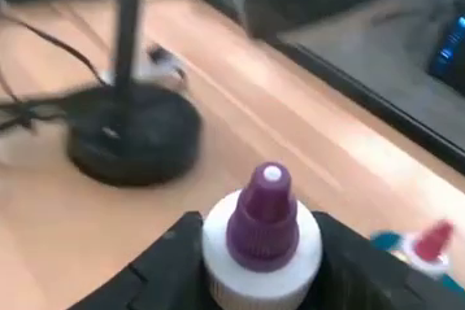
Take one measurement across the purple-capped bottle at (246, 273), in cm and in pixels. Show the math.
Actual size: about 2.2 cm
Opposite edges: (208, 272), (315, 275)
Size in the image = sqrt((315 - 208)^2 + (275 - 272)^2) = 107 px
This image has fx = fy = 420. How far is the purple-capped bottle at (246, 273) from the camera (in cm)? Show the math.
Distance = focal length * actual size / size in the image = 420 * 2.2 / 107 = 8.6 cm
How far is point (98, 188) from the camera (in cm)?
34.9
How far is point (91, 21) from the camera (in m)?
0.571
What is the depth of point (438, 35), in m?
2.747
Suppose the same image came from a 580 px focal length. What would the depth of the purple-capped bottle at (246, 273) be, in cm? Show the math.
Distance = focal length * actual size / size in the image = 580 * 2.2 / 107 = 11.9 cm
